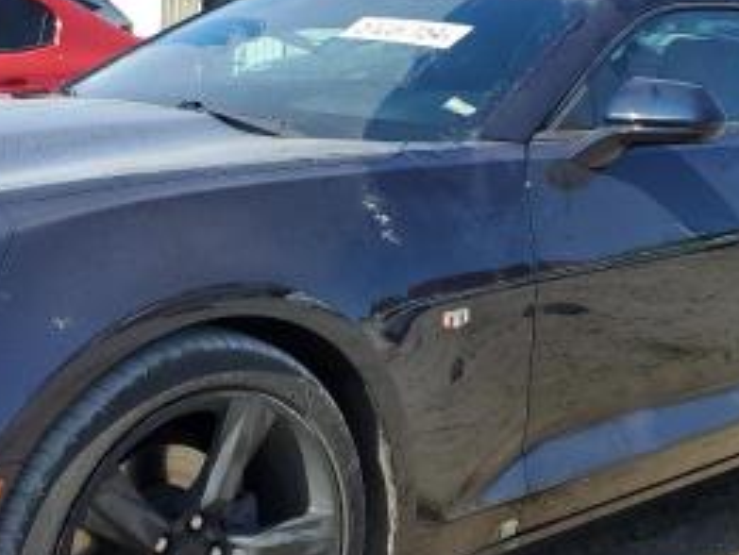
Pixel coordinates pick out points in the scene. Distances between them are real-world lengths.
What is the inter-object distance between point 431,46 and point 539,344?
0.80 meters

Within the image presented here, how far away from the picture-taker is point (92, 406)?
2.26 meters

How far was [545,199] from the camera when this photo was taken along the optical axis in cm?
303

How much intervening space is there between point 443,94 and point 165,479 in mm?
1159

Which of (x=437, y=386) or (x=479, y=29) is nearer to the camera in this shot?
(x=437, y=386)

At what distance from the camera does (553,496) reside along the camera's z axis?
121 inches

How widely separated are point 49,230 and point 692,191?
1.65 meters

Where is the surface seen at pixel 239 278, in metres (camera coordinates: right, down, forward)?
(-0.22, 0.00, 2.45)

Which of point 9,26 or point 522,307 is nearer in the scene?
point 522,307

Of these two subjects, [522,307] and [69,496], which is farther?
[522,307]

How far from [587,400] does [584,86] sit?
0.69m

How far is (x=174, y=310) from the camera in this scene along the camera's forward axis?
2361 mm

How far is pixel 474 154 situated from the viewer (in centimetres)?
298

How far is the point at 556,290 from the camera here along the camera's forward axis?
9.83 ft

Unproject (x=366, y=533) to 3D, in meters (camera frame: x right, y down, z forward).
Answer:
(-0.01, 0.47, 2.73)

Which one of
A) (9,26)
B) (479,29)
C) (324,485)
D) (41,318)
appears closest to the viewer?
(41,318)

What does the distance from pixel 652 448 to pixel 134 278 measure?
1422mm

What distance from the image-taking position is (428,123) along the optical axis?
311 centimetres

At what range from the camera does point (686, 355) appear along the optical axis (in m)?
3.35

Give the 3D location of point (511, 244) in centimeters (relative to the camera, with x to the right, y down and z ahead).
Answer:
(28, -6, 293)

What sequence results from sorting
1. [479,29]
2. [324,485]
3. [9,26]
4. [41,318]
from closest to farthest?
[41,318] → [324,485] → [479,29] → [9,26]

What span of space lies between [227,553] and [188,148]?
0.78 m

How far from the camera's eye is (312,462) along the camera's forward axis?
260 centimetres
